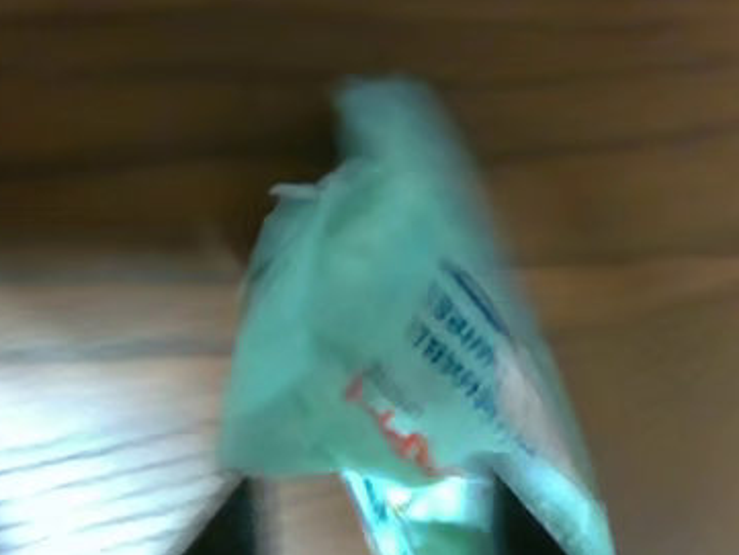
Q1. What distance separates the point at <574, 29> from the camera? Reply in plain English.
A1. Close to 0.157 m.

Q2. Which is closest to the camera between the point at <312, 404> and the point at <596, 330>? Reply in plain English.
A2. That would be the point at <312, 404>.

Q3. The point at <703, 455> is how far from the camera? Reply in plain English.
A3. Estimated at 0.212 m.

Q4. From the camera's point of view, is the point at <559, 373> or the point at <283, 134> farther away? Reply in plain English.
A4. The point at <559, 373> is the farther one.

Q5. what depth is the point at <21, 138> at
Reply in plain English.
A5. 0.113 m, roughly.

